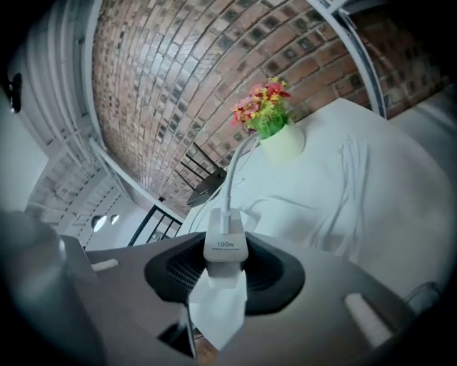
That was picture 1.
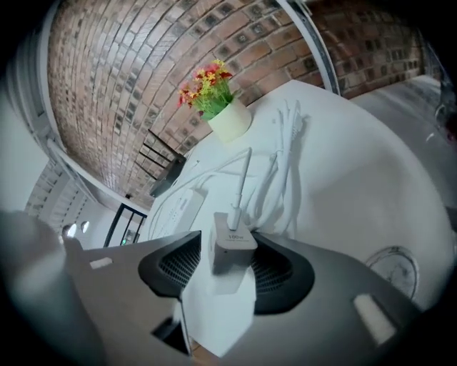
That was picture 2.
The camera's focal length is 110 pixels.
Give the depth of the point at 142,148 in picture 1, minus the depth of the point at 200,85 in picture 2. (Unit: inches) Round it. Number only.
25
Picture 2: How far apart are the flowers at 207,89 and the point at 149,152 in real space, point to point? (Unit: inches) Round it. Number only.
25
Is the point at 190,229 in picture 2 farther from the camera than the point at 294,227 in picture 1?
yes
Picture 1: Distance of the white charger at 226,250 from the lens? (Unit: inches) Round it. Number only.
3
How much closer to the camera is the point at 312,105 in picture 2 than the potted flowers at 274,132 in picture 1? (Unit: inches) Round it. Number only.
3
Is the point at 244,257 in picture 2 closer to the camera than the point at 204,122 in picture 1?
yes
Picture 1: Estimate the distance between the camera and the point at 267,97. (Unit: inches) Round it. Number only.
6
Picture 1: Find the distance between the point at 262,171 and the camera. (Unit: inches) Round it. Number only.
12
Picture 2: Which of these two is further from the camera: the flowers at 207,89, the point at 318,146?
flowers at 207,89
